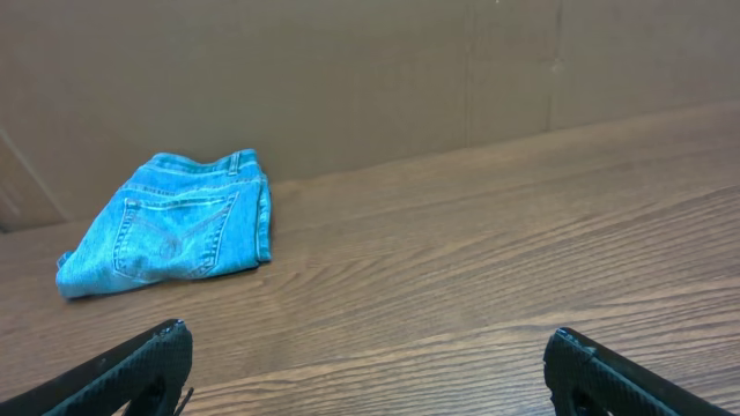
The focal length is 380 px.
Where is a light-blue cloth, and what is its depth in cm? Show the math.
Position in the image: (180, 225)
Edges: (88, 231), (269, 201)
Apparent span = √((269 − 88)² + (231 − 201)²) = 183 px
True span ≈ 21.8 cm
Distance from the camera = focal length × true span ÷ apparent span = 380 × 21.8 ÷ 183 = 45.3 cm
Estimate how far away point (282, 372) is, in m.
0.29
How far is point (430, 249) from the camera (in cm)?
40.7
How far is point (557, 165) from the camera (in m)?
0.53
